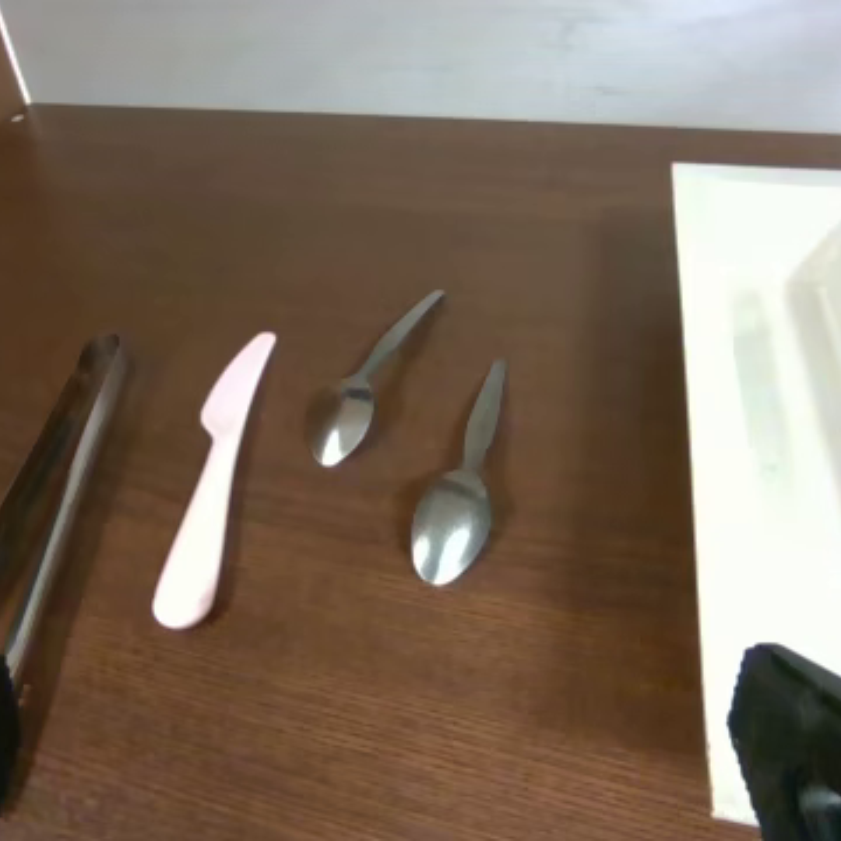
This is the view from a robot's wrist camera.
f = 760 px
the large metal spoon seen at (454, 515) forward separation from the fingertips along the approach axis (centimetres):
16.1
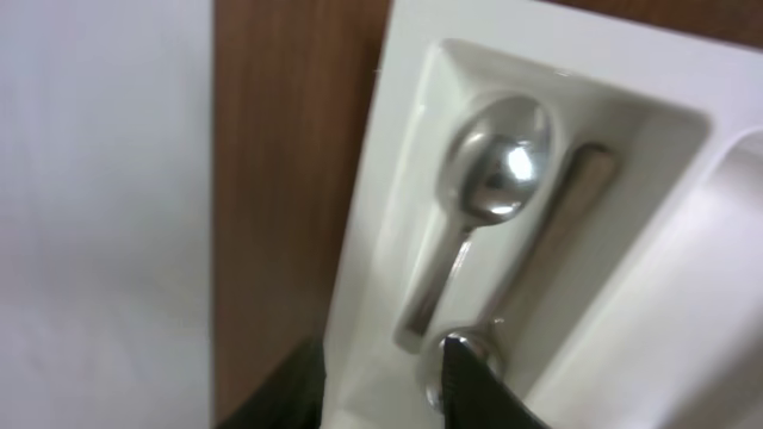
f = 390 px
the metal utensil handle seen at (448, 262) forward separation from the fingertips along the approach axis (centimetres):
12.7
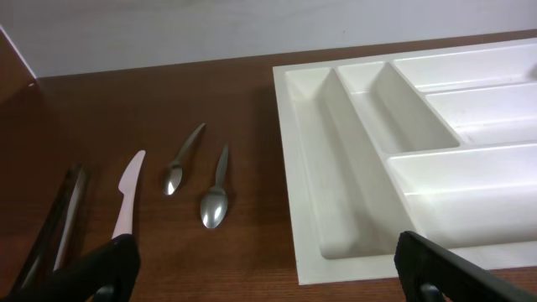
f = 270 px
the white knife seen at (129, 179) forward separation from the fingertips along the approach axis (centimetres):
21.2
